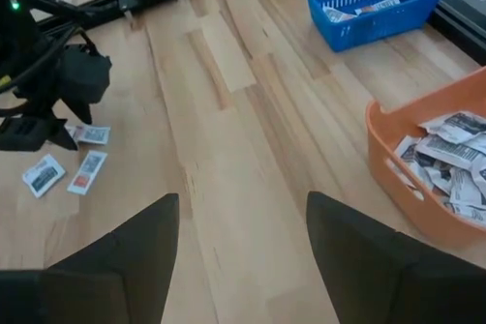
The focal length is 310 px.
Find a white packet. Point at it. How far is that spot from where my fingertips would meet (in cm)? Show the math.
Where the fingertips would meet: at (246, 205), depth: about 10.9 cm
White packet: at (84, 178), depth: about 42.0 cm
Forward = object depth - fingertip depth = 42.0 - 10.9 = 31.1 cm
Right of the fingertips: about -18.7 cm
Down from the fingertips: about 1.7 cm
Total distance = sqrt(forward^2 + right^2 + down^2) = sqrt(31.1^2 + (-18.7)^2 + 1.7^2) = 36.3 cm
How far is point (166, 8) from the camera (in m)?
0.61
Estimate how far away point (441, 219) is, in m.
0.24
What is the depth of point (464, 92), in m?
0.33
